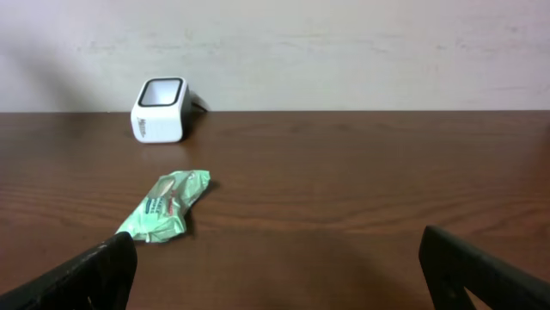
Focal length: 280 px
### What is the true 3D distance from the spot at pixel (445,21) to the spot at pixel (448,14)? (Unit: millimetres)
13 mm

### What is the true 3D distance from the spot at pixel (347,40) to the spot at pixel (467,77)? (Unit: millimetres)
268 mm

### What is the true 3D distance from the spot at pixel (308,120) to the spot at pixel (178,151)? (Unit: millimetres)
260 mm

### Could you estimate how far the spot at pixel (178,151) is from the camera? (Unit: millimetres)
486 mm

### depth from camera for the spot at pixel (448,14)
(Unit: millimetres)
516 mm

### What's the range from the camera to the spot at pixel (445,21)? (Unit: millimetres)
523 mm

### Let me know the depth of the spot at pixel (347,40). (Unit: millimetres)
546 mm

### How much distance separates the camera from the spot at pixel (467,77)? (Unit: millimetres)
575 mm

